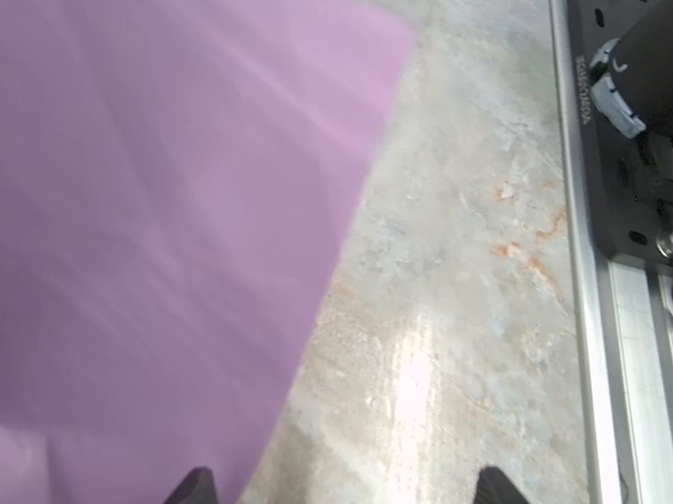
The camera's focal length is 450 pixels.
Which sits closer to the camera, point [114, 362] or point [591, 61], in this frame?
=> point [114, 362]
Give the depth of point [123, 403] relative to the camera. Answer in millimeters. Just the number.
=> 148
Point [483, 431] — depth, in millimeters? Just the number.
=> 173
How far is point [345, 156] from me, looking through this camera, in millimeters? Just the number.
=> 202
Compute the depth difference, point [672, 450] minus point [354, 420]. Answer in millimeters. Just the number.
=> 27
